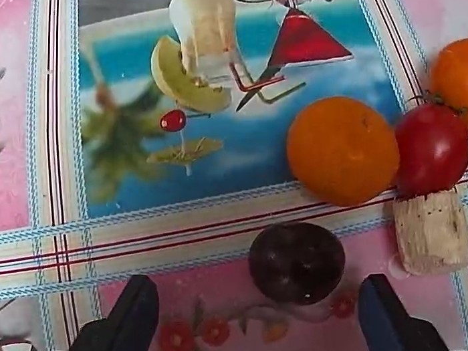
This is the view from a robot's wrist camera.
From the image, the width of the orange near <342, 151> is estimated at 3cm.
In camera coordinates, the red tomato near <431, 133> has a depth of 12cm.
